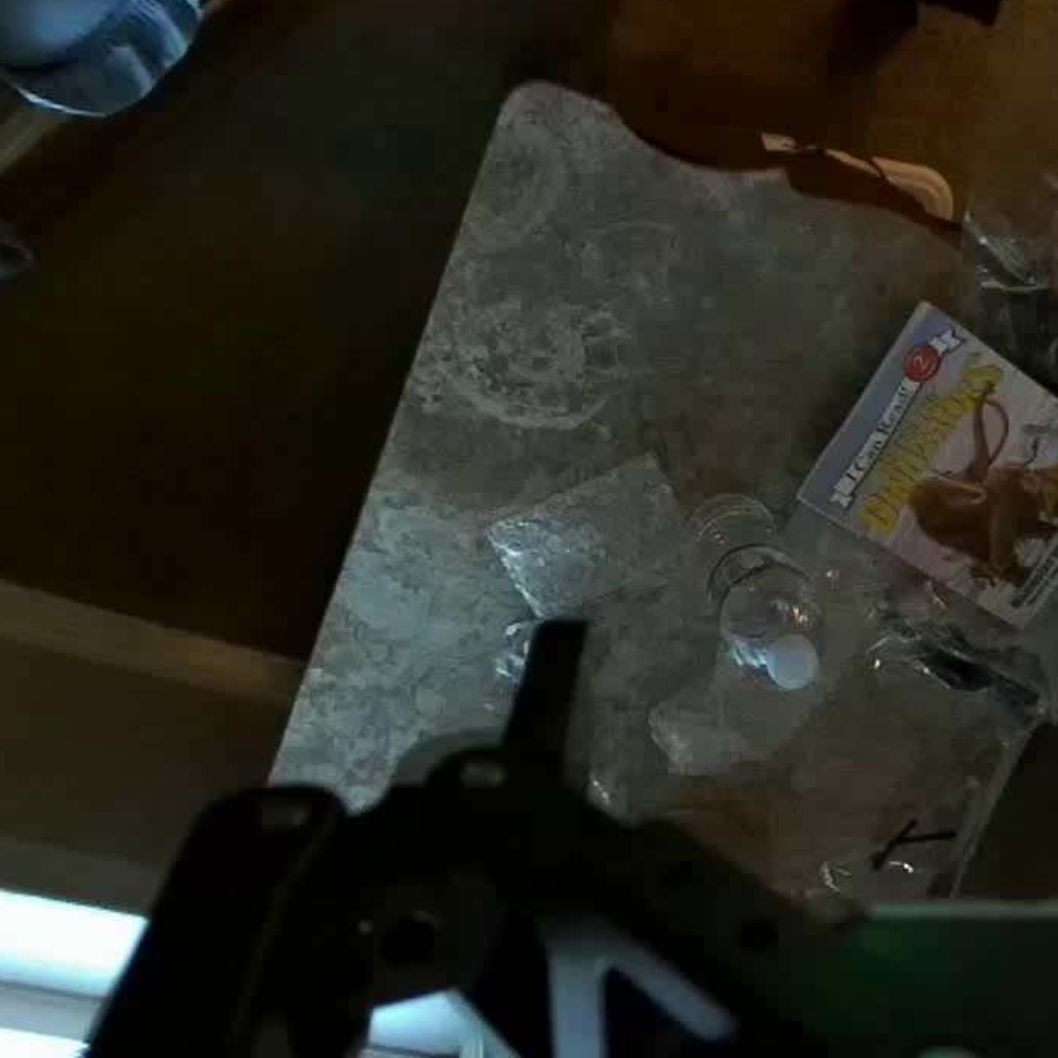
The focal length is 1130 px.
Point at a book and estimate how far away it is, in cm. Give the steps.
Location: (969, 472)
Edge pixels: (913, 564), (1036, 383)
Span in pixels = √((1036 - 913)² + (564 - 383)²) = 219 px
Actual span ≈ 15.1 cm
Distance from the camera = focal length · actual span / span in pixels = 1130 · 15.1 / 219 = 77.9 cm
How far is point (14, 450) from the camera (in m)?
1.253
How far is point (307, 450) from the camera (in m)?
1.300
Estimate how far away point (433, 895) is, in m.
0.113
